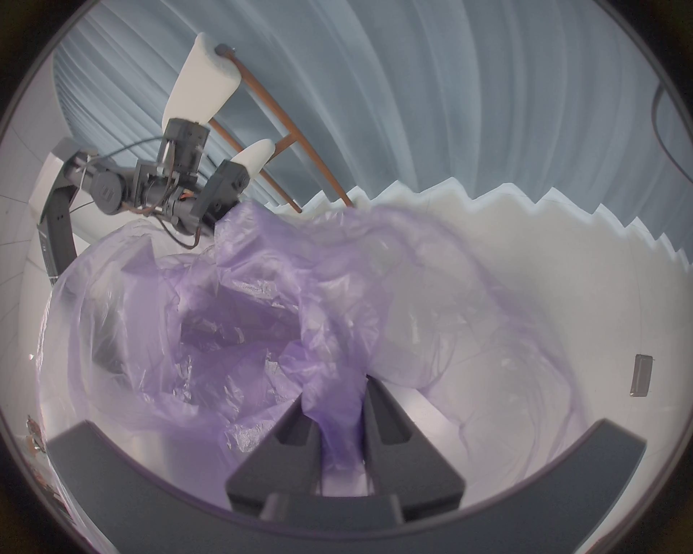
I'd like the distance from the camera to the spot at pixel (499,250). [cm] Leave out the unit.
44.5
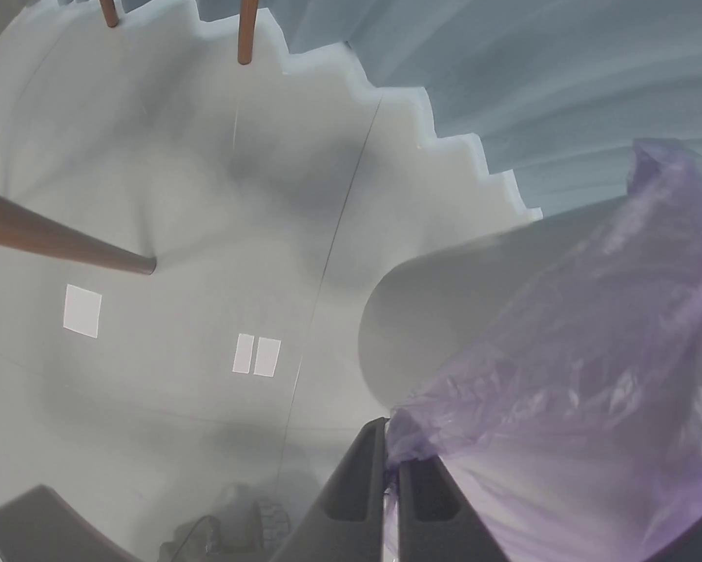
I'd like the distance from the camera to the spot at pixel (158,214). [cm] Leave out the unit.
37.3
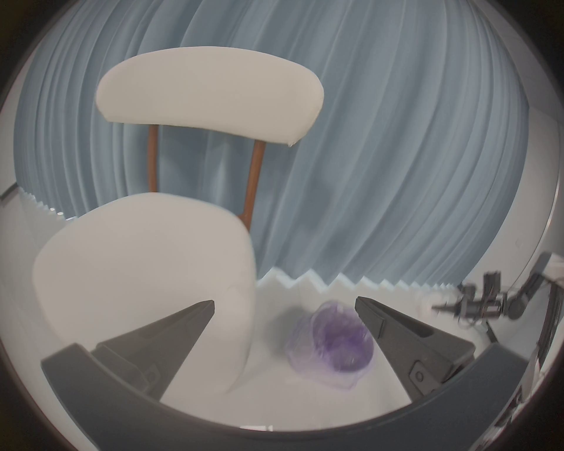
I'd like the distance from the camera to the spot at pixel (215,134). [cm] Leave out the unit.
35.4
